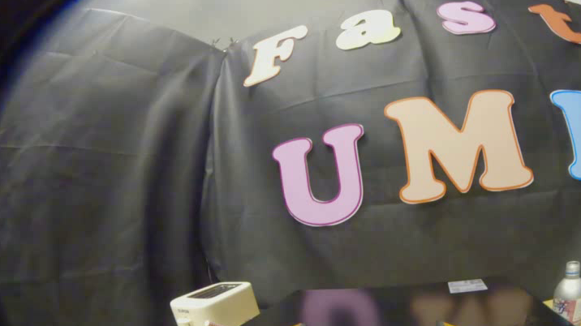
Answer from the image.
(1) Do you think the spot at pixel (184, 233) or the slim silvery bottle at (570, 295) is closer to the camera?
Solution: the slim silvery bottle at (570, 295)
(2) Distance from the small pale sticker at (466, 285) to the slim silvery bottle at (570, 295)? A rough figure will do.
Solution: ~21 centimetres
(3) What's the distance from my viewpoint to the small pale sticker at (466, 285)? A rough figure will do.
Solution: ~25 centimetres
